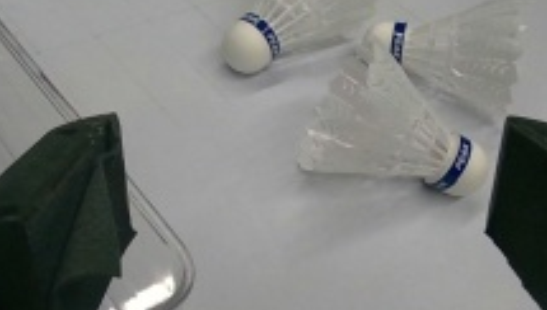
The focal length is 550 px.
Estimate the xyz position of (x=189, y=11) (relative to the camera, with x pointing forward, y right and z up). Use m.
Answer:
(0.311, -0.046, 0.079)

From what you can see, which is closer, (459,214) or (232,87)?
(459,214)

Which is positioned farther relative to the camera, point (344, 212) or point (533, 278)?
point (344, 212)

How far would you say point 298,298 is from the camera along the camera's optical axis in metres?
0.20

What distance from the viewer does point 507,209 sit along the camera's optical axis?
0.10m

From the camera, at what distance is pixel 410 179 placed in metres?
0.25

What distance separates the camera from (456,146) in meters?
0.23

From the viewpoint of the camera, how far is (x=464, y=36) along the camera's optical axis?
0.882 feet

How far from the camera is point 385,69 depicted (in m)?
0.21

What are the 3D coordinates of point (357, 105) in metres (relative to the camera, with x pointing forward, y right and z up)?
(0.211, 0.032, 0.019)

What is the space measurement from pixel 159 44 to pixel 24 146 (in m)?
0.09

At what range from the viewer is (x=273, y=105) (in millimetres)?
271

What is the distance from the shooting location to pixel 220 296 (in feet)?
0.64

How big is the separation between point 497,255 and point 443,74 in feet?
0.32

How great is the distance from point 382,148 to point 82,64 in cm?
14.8

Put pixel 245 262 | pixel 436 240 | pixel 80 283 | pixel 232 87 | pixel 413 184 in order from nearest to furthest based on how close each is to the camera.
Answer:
pixel 80 283 → pixel 245 262 → pixel 436 240 → pixel 413 184 → pixel 232 87

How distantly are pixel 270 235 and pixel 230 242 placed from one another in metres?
0.02

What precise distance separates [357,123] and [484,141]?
0.10 meters

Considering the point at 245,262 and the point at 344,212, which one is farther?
the point at 344,212

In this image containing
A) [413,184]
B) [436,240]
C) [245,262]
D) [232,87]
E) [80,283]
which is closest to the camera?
[80,283]

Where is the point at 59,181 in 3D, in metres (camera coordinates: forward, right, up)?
(0.081, -0.031, -0.004)

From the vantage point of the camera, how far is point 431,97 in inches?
11.72

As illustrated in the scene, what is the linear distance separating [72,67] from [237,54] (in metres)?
0.08
